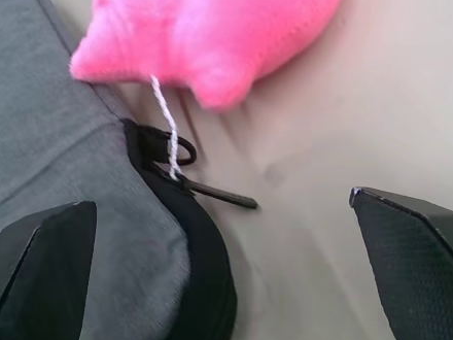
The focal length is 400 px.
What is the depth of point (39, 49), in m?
0.188
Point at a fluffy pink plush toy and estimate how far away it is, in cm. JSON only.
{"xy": [204, 11], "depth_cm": 13.8}
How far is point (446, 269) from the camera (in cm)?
6.6
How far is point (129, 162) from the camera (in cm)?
13.8
